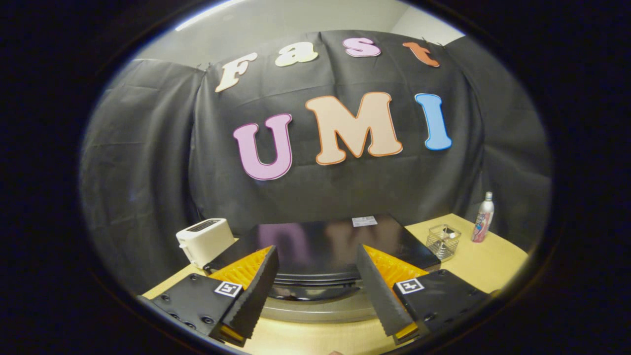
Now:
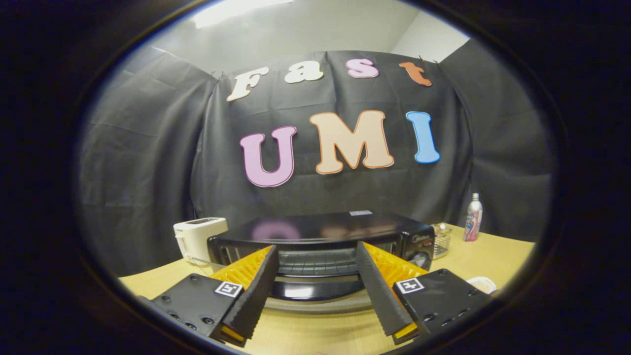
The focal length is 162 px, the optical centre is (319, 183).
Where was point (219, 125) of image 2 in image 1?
[210, 118]
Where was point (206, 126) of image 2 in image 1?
[197, 121]
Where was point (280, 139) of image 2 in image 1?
[275, 128]
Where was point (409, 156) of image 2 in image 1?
[419, 141]
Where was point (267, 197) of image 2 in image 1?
[268, 191]
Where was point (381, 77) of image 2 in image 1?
[384, 55]
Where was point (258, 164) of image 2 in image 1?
[254, 157]
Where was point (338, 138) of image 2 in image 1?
[339, 124]
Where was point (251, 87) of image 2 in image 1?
[239, 74]
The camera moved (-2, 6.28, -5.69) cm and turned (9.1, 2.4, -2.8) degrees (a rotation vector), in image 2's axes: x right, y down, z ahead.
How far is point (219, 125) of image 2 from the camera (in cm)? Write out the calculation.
Match in image 1: (210, 118)
Lens distortion: too large to triangulate
Estimated depth ~ 76.7 cm
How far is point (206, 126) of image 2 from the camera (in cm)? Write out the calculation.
Match in image 1: (197, 121)
Lens distortion: too large to triangulate
Estimated depth ~ 74.6 cm
